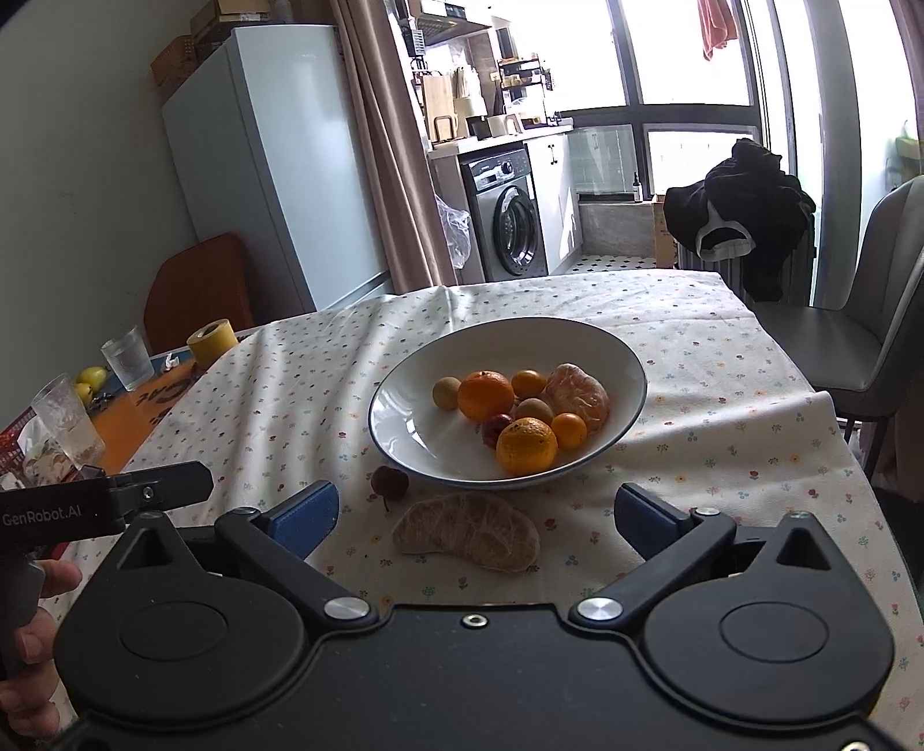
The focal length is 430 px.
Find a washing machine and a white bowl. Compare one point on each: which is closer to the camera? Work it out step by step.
Washing machine: at (498, 183), depth ≈ 179.2 cm
White bowl: at (434, 444), depth ≈ 32.4 cm
Comparison: 32.4 < 179.2
Closer: white bowl
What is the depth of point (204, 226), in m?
1.152
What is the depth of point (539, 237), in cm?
219.9
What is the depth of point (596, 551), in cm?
22.2
